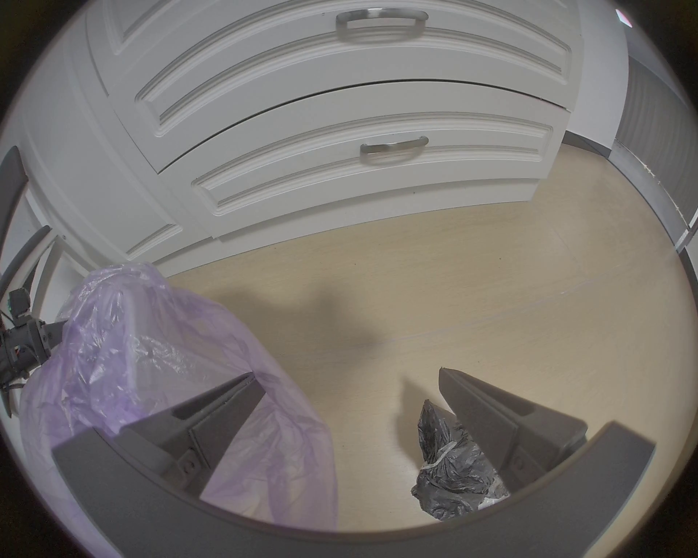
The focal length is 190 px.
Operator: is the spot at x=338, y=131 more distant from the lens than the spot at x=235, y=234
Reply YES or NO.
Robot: NO
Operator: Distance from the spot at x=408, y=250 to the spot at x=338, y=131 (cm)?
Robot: about 23.7 centimeters
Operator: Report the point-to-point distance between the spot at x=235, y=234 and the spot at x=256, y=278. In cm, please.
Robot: about 11.1 centimeters
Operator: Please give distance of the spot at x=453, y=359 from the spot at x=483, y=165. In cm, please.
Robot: about 35.2 centimeters
